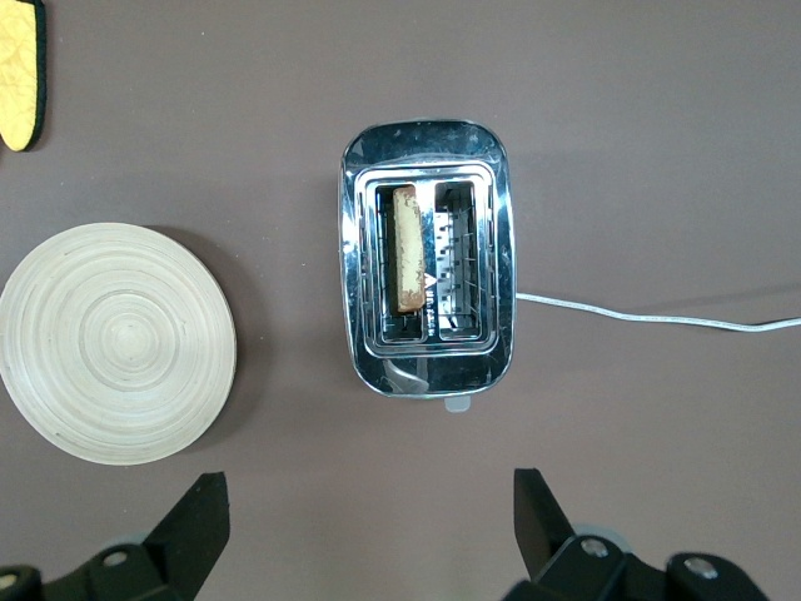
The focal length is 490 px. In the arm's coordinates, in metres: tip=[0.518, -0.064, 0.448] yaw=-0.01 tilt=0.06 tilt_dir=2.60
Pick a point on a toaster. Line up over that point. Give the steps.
Toaster: pixel (426, 143)
Where the gripper would land: (403, 341)
Gap right in the image: about 0.022 m
Gap up in the image: about 0.173 m
Image right, in the arm's axes = (cos(yaw), sin(yaw)) = (cos(-0.01), sin(-0.01)) = (1.000, -0.010)
Image up, in the arm's axes = (-sin(yaw), cos(yaw)) = (0.010, 1.000)
Move = gap right * image right + gap up * image up = 0.022 * (1.000, -0.010) + 0.173 * (0.010, 1.000) = (0.024, 0.173) m
Target = tip + move = (0.518, -0.064) + (0.024, 0.173) = (0.542, 0.109) m
Length of the move = sqrt(0.024^2 + 0.173^2) = 0.175 m
Lined up before the move (within 0.02 m)? 0.175 >= 0.02, so no
